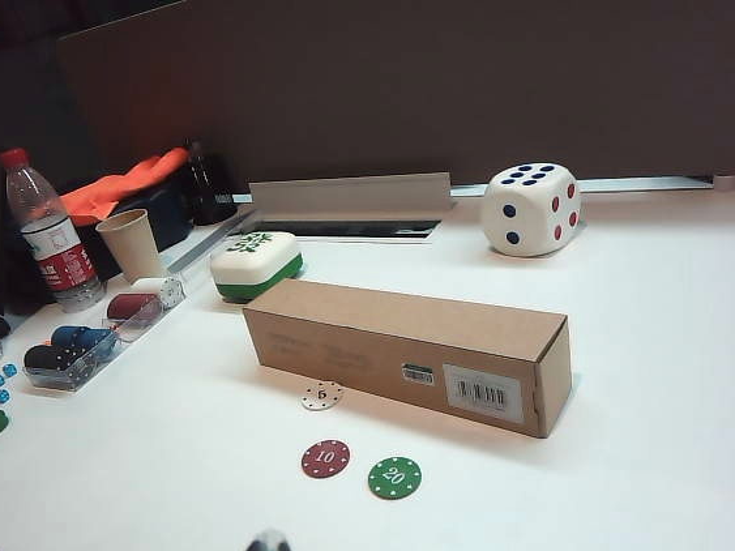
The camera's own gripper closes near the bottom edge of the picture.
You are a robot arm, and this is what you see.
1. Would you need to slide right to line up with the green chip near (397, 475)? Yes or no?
Yes.
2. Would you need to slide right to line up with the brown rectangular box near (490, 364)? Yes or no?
Yes.
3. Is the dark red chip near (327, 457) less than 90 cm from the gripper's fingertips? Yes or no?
Yes.
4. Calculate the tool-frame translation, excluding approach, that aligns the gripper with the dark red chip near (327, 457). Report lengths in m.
Right by 0.005 m, down by 0.258 m.
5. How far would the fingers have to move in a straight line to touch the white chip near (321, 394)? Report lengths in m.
0.440 m.
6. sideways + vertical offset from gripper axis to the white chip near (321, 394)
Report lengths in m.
Left by 0.001 m, down by 0.262 m.
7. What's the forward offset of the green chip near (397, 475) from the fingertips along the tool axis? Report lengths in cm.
24.2 cm.
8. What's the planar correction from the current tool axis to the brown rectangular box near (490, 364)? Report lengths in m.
Right by 0.121 m, down by 0.171 m.
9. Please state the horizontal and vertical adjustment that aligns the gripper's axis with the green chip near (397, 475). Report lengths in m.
Right by 0.056 m, down by 0.243 m.
